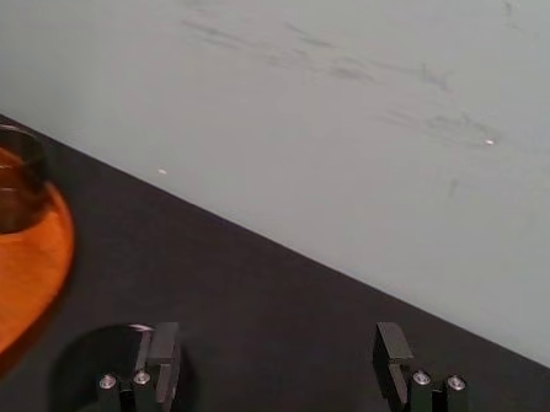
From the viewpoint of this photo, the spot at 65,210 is 0.380 metres away.
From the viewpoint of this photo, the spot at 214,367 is 0.315 metres away.
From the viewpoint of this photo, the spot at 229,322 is 0.353 metres away.
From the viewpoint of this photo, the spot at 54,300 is 0.308 metres away.
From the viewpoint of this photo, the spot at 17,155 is 0.375 metres away.
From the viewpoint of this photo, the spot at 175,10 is 0.424 metres away.
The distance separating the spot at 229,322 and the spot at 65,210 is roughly 0.158 metres.
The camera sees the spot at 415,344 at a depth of 0.389 metres.
